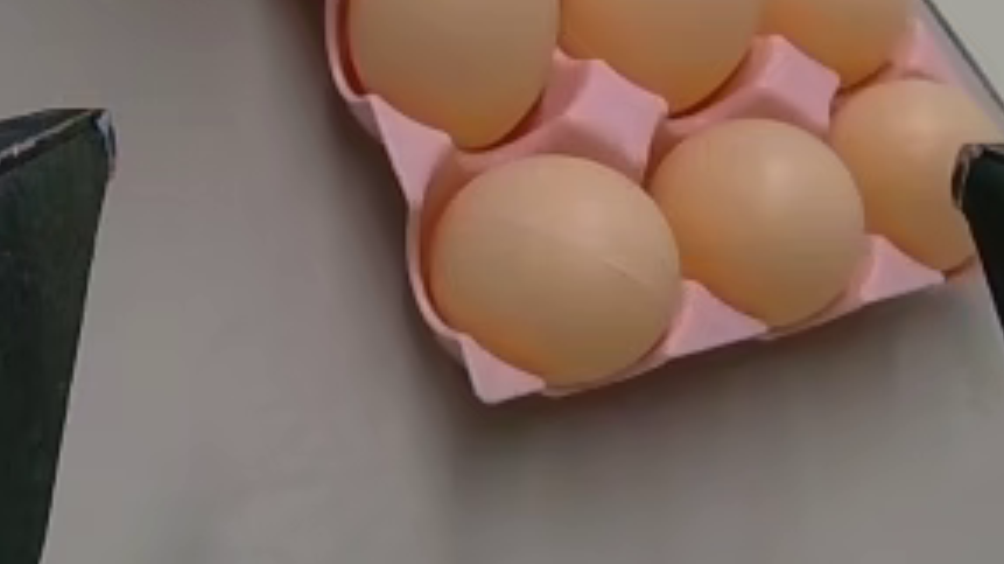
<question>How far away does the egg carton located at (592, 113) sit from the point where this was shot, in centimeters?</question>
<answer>25.3 centimeters</answer>
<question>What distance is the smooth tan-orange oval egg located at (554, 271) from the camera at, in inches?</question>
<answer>8.7 inches</answer>
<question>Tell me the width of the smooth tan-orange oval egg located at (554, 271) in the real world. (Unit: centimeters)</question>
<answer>4.0 centimeters</answer>
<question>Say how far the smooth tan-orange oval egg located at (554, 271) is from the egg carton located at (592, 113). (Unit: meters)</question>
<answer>0.042 meters</answer>
